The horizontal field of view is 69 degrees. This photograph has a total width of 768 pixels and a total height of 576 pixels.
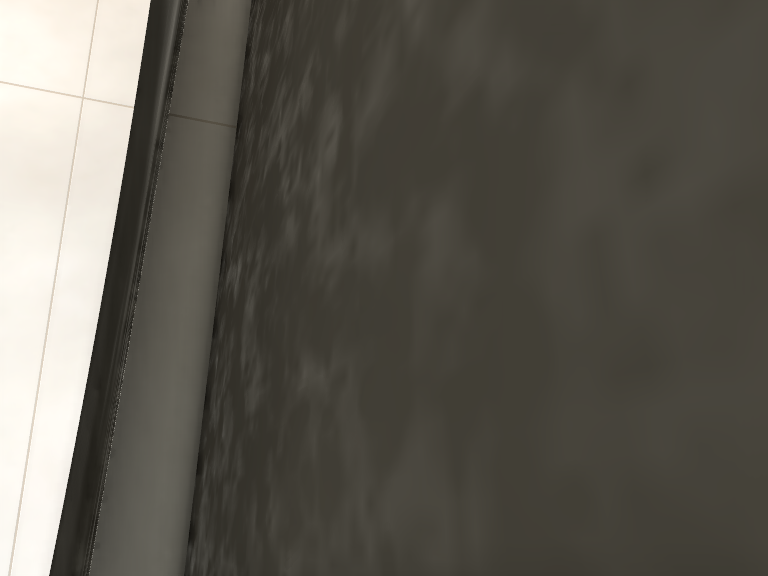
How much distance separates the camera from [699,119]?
0.116 metres

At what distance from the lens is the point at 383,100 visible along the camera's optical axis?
0.953 ft

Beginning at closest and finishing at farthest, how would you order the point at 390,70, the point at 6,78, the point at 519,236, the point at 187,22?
the point at 519,236
the point at 390,70
the point at 6,78
the point at 187,22

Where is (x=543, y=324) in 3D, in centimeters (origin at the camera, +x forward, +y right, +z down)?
(15.0, 4.2, 1.0)

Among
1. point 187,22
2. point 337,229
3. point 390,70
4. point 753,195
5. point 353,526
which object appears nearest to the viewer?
point 753,195

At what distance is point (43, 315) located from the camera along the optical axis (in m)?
0.683

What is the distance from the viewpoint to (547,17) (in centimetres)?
17.0

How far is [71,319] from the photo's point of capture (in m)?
0.695

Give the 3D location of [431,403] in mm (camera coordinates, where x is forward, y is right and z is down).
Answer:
(197, 17, 40)

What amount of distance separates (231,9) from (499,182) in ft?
3.106

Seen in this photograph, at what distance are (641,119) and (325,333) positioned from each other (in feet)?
0.718

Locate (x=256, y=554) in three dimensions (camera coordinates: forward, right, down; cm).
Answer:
(37.8, -8.6, 17.9)

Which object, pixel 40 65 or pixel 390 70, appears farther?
pixel 40 65

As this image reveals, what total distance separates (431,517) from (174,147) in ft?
2.546

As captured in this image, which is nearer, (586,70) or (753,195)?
(753,195)

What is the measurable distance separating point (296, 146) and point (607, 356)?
0.381 m

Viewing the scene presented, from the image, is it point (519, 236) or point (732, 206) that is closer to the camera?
point (732, 206)

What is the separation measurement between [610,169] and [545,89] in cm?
4.2

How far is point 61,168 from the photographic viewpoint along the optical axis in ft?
2.464

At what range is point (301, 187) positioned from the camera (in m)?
0.425

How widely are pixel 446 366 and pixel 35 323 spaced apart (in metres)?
0.655

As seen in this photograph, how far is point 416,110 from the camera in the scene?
0.819 ft

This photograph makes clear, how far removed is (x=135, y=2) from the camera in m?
0.886
